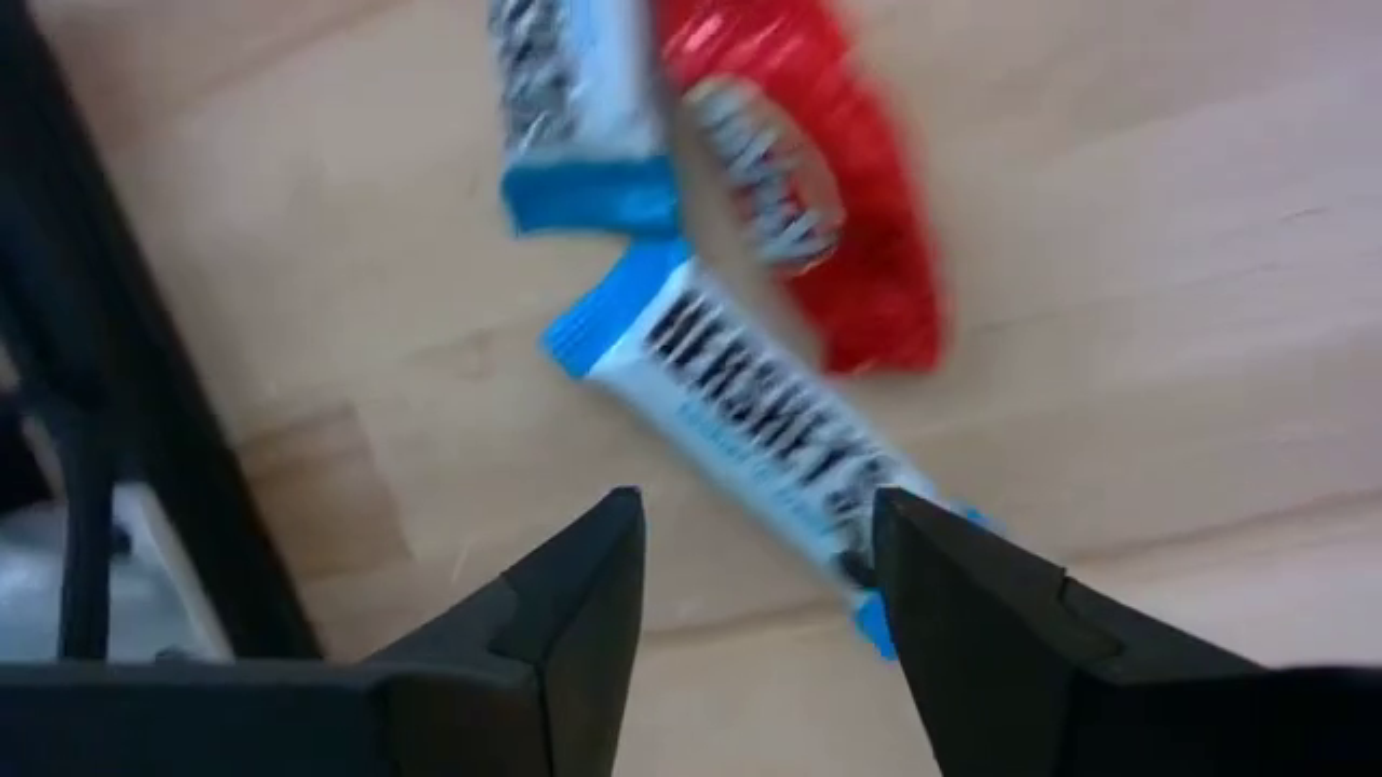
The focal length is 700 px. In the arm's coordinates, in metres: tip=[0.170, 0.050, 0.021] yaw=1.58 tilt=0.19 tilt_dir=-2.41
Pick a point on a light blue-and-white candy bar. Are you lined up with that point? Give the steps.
Light blue-and-white candy bar: at (756, 434)
Where the gripper would land: (766, 468)
Gap right in the picture ≈ -0.002 m
Gap up in the picture ≈ 0.007 m
Picture right, in the arm's axes = (cos(yaw), sin(yaw)) = (cos(1.58), sin(1.58)) = (-0.009, 1.000)
Picture up, in the arm's axes = (-sin(yaw), cos(yaw)) = (-1.000, -0.009)
Move = gap right × picture right + gap up × picture up = -0.002 × (-0.009, 1.000) + 0.007 × (-1.000, -0.009) = (-0.007, -0.002) m
Target = tip + move = (0.170, 0.050) + (-0.007, -0.002) = (0.163, 0.048) m
Length of the move = √((-0.007)² + (-0.002)²) = 0.007 m
Lined up (within 0.02 m)? 0.007 < 0.02, so yes
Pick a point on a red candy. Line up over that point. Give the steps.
Red candy: at (810, 182)
Where the gripper would land: (766, 468)
Gap right in the picture ≈ 0.007 m
Gap up in the picture ≈ 0.052 m
Picture right, in the arm's axes = (cos(yaw), sin(yaw)) = (cos(1.58), sin(1.58)) = (-0.009, 1.000)
Picture up, in the arm's axes = (-sin(yaw), cos(yaw)) = (-1.000, -0.009)
Move = gap right × picture right + gap up × picture up = 0.007 × (-0.009, 1.000) + 0.052 × (-1.000, -0.009) = (-0.052, 0.007) m
Target = tip + move = (0.170, 0.050) + (-0.052, 0.007) = (0.118, 0.057) m
Length of the move = √((-0.052)² + 0.007²) = 0.052 m
Already lined up (within 0.02 m)? 0.052 ≥ 0.02, so no
